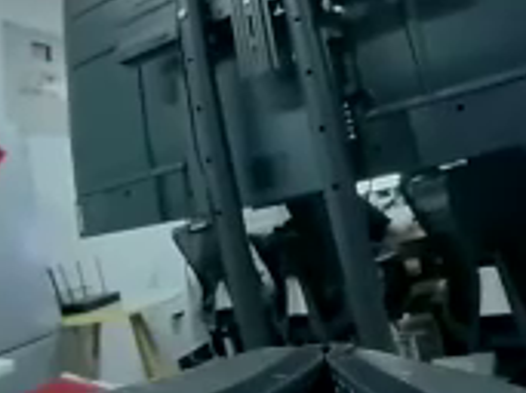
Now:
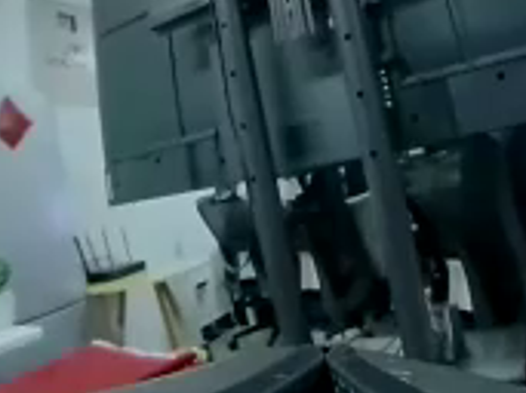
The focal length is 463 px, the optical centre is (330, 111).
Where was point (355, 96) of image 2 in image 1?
[317, 131]
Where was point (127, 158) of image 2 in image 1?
[97, 190]
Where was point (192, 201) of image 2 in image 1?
[166, 231]
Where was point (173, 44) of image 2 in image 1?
[143, 77]
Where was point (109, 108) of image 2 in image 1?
[80, 141]
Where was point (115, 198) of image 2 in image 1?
[85, 230]
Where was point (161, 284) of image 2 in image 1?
[136, 315]
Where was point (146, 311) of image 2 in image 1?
[121, 342]
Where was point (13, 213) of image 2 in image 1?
out of view
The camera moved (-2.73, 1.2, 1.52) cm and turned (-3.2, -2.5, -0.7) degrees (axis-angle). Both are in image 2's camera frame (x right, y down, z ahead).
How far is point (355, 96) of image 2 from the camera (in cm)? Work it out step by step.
In image 1: (317, 131)
Lens distortion: small
Corrected for the turn = (317, 131) rotated by (3.2, 2.5, 0.7) degrees = (337, 105)
Shift in x = 337 - 355 = -18 px
Pixels from centre = 337 - 330 = 7 px
Depth = (focal length * move right - pixels from centre * move ahead) / shift = (463 * (-2.73) - 7 * 1.52) / (-18) = (-1263.99 - 10.64) / (-18) = -1274.63 / (-18) = 70.8 cm
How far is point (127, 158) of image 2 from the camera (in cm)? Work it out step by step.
In image 1: (97, 190)
Lens distortion: too large to triangulate
Depth ≈ 107.0 cm
